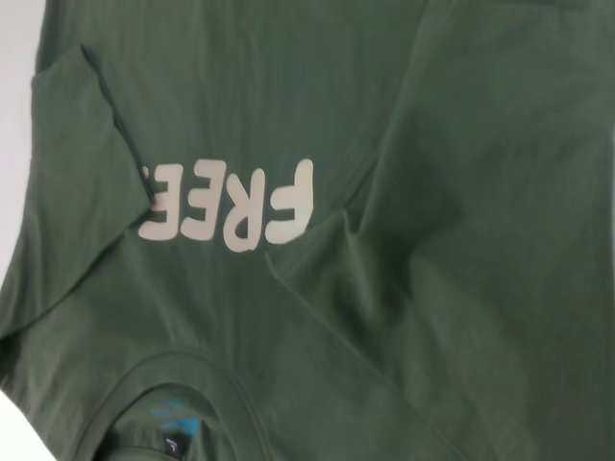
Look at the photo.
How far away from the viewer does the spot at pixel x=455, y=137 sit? 275 millimetres from the camera.
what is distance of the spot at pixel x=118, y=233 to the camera 439 millimetres, roughly.
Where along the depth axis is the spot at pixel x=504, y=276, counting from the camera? Roughly 256 millimetres from the viewpoint.
